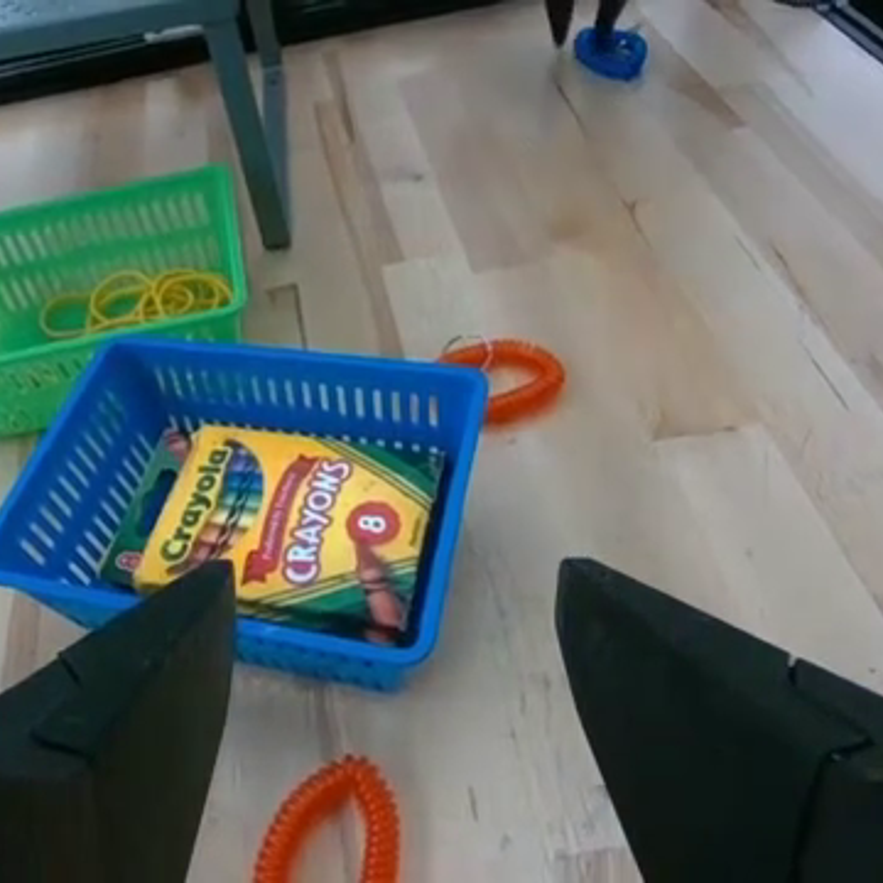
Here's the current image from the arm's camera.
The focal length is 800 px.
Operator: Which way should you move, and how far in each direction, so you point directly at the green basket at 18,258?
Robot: left: 169 mm, up: 9 mm
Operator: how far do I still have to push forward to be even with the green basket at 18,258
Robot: about 314 mm
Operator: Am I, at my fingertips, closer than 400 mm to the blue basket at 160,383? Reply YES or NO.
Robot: YES
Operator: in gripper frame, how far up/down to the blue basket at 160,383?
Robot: down: 29 mm
